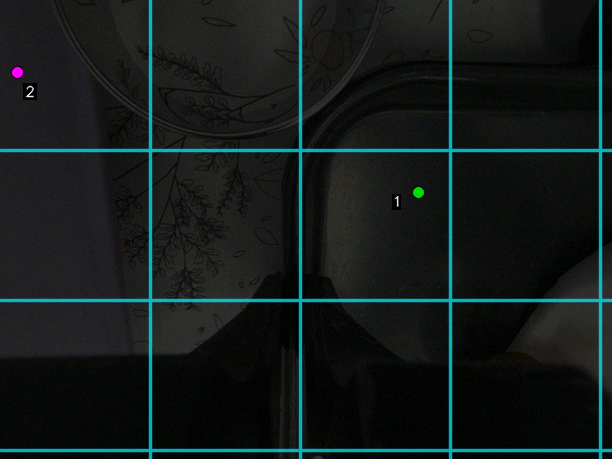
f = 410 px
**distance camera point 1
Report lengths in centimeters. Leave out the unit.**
14.8

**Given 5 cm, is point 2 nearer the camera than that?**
no

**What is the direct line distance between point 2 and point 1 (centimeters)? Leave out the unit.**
12.9

